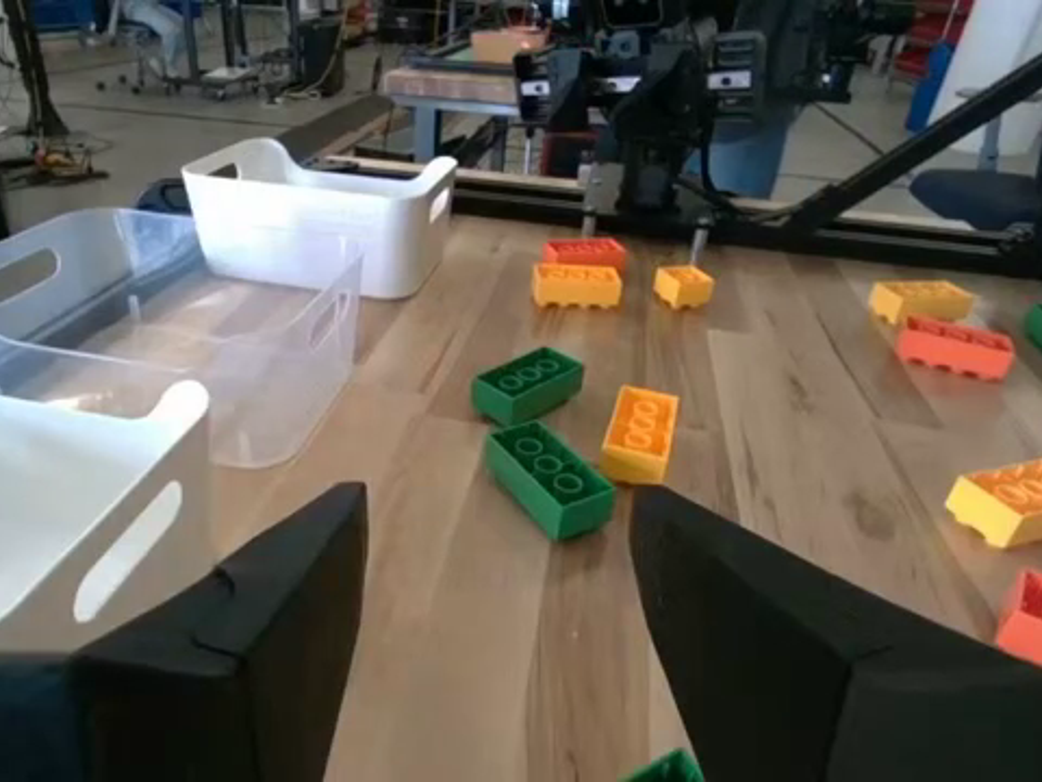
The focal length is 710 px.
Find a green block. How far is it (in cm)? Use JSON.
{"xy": [565, 496], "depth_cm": 31.7}
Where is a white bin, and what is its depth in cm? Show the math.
Position in the image: (387, 213)
Edge pixels: (192, 205), (445, 231)
Span in pixels = sqrt((445 - 192)**2 + (231 - 205)**2) = 254 px
Real span ~ 19.6 cm
Distance from the camera = focal length * real span / span in pixels = 710 * 19.6 / 254 = 54.8 cm
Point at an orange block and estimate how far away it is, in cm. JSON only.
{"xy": [971, 350], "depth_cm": 46.5}
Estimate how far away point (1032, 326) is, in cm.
52.3
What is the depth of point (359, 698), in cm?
24.9
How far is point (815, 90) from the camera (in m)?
0.48
